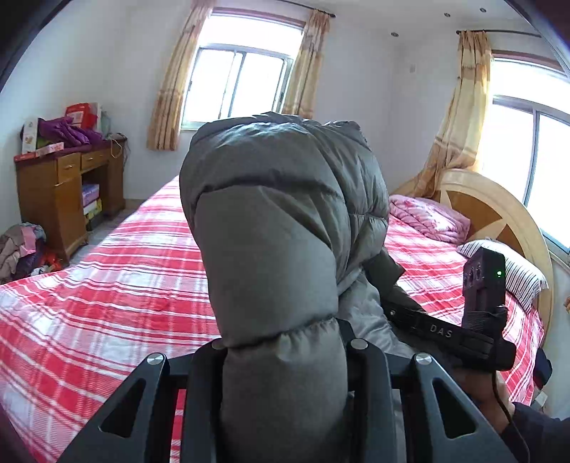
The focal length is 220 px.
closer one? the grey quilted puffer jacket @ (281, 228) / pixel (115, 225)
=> grey quilted puffer jacket @ (281, 228)
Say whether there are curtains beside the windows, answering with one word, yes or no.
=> Yes
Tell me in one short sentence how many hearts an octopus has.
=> An octopus has three hearts.
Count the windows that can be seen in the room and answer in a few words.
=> Two windows
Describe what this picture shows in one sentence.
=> A black gripper holds up a puffy dark grey quilted garment in a bright bedroom, in front of a bed with a red and white patterned cover, with a wooden desk at the left and curtained windows behind.
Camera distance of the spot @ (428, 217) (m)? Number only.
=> 1.18
